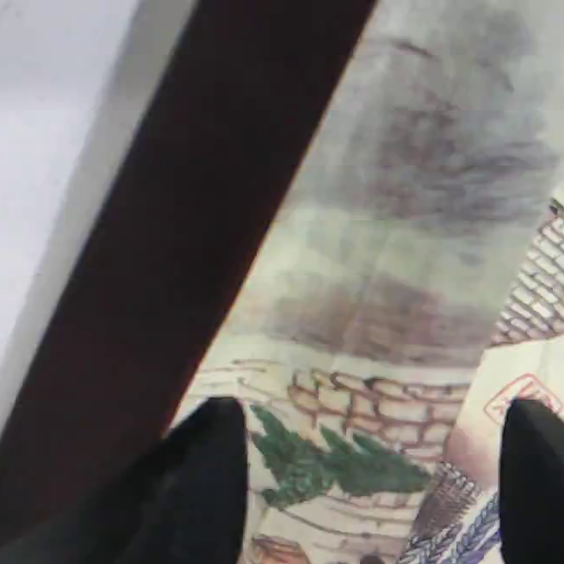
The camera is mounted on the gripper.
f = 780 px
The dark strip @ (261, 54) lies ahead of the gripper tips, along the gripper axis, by 0.007 meters.
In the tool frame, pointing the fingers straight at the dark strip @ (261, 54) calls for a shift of 0.015 meters left and 0.060 meters up.
